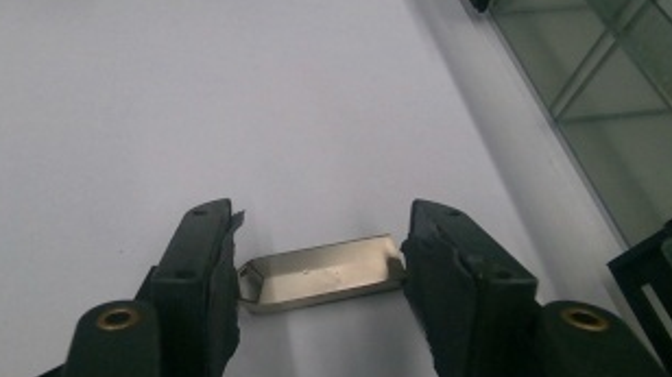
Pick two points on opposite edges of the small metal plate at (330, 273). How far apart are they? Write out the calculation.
True size ~ 1.2 cm
Edge pixels: (315, 249), (325, 301)
Size in the image = sqrt((325 - 315)**2 + (301 - 249)**2) = 53 px
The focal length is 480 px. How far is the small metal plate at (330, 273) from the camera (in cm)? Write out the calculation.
Depth = focal length * true size / size in the image = 480 * 1.2 / 53 = 10.9 cm
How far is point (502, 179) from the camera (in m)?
0.127
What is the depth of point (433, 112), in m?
0.139
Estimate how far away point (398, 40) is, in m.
0.155
